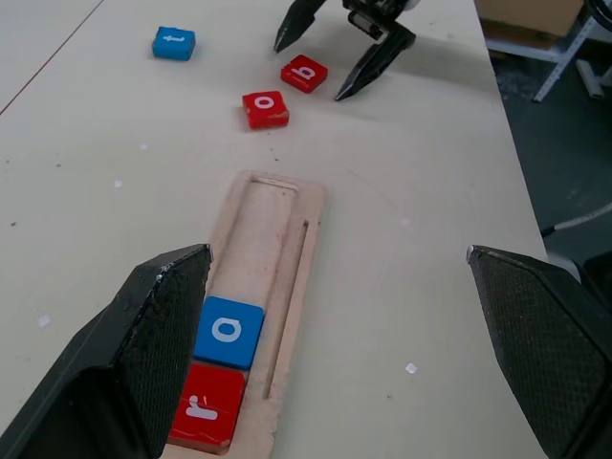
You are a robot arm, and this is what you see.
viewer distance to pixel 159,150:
24.0 centimeters
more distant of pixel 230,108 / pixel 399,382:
pixel 230,108
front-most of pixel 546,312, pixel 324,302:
pixel 546,312
